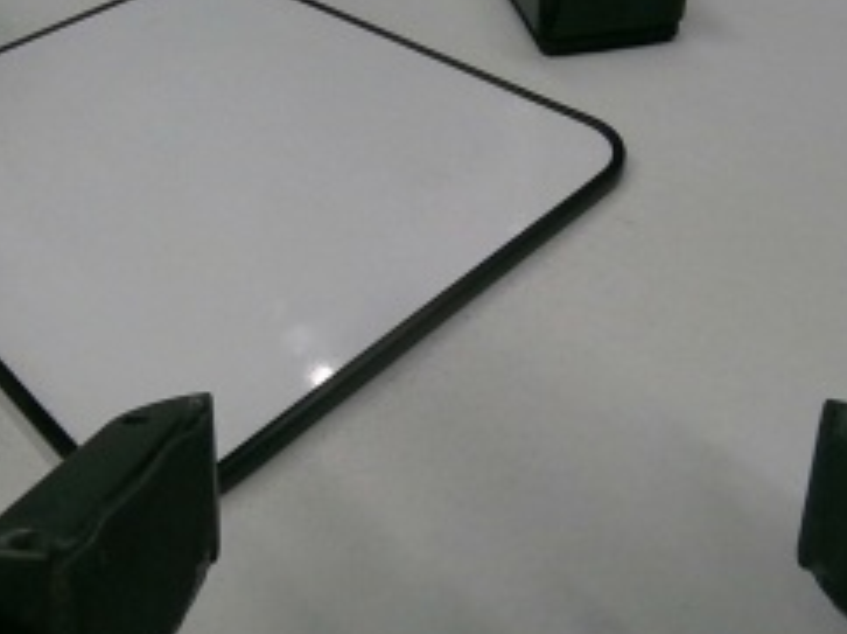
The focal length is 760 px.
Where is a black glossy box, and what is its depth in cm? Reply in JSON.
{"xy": [596, 1], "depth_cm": 23.7}
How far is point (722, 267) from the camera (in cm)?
18.1
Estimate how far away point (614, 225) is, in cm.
19.2
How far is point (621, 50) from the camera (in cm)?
24.9
